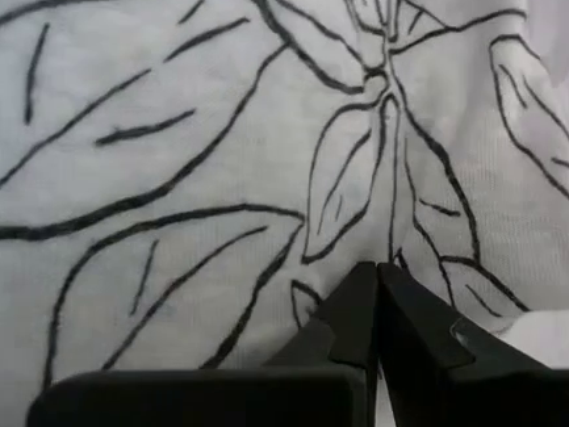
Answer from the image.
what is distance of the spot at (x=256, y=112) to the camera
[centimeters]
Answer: Depth: 9.9 centimeters.
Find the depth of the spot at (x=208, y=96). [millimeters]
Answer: Roughly 93 millimeters from the viewpoint.
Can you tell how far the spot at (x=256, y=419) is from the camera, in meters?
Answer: The camera is 0.037 meters from the spot at (x=256, y=419).
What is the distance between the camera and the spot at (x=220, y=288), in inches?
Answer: 3.7 inches.
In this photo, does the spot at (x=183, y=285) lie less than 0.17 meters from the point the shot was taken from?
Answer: yes
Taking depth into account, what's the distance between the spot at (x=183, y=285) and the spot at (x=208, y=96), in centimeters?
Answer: About 4.0 centimeters.
